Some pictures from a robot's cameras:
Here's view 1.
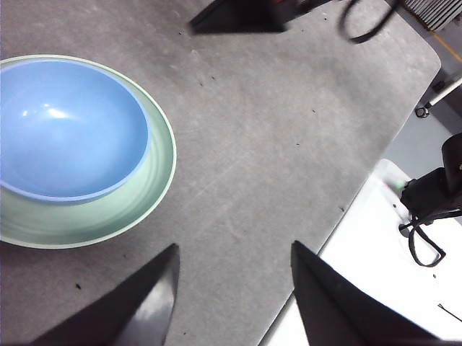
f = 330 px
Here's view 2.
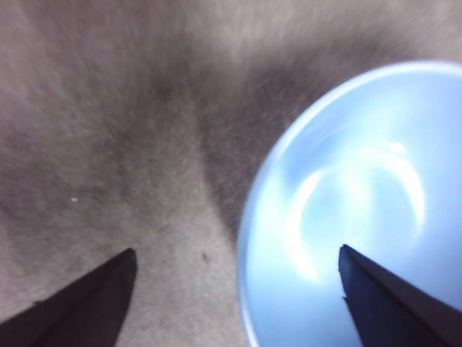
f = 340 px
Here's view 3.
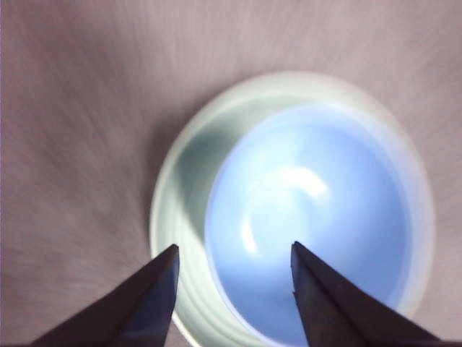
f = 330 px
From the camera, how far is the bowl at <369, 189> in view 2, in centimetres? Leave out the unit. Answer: 16.3
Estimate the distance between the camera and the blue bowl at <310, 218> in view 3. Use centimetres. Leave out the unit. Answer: 24.8
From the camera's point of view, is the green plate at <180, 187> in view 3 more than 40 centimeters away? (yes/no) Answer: No.
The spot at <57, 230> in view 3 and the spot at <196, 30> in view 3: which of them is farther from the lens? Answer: spot at <196, 30> in view 3
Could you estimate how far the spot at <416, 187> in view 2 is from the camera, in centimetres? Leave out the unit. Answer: 16.3
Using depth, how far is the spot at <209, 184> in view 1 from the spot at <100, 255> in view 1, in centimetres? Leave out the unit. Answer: 13.4
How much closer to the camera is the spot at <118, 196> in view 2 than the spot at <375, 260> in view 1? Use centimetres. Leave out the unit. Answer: 26.6
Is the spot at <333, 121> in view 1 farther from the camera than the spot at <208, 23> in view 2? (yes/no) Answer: Yes.
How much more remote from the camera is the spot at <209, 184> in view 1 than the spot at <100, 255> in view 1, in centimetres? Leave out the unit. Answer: 7.9
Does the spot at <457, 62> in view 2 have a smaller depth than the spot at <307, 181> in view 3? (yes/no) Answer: Yes.
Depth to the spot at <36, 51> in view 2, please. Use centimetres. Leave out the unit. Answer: 14.8
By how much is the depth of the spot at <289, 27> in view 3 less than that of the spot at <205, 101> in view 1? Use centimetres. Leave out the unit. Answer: 16.1
